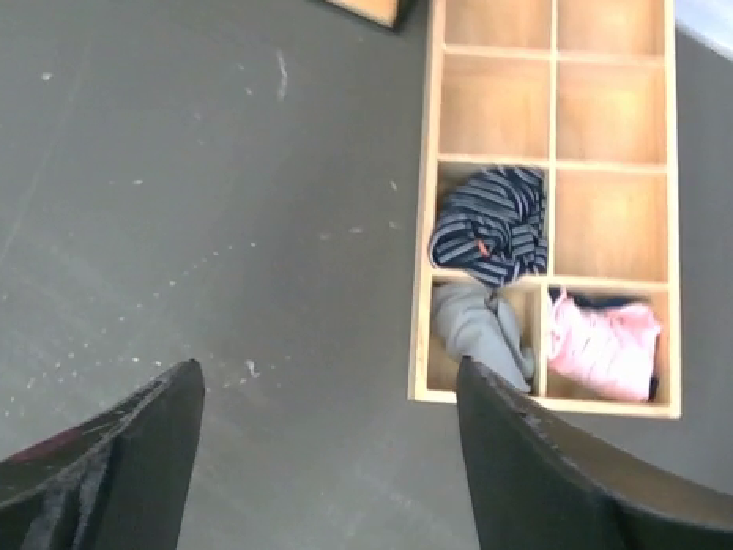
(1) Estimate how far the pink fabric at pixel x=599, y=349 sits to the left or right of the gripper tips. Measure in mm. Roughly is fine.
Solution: 164 to the right
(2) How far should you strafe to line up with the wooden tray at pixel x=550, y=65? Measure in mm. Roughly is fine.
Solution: 142 to the right
